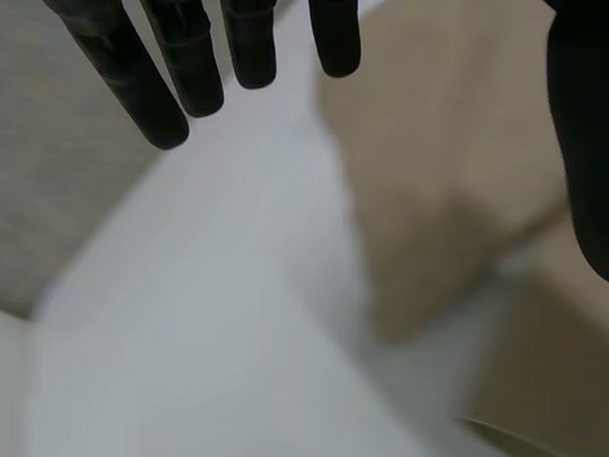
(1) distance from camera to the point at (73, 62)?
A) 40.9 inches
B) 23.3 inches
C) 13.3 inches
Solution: B)
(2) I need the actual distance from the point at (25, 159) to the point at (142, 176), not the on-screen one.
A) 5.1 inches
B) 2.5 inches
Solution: A)
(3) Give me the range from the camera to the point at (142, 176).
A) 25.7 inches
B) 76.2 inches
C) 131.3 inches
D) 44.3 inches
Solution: A)
